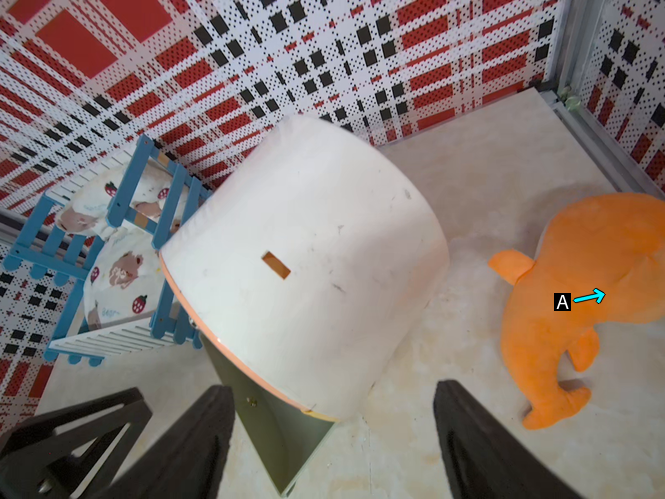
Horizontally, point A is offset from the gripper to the right.
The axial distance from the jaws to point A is 14.1 centimetres.
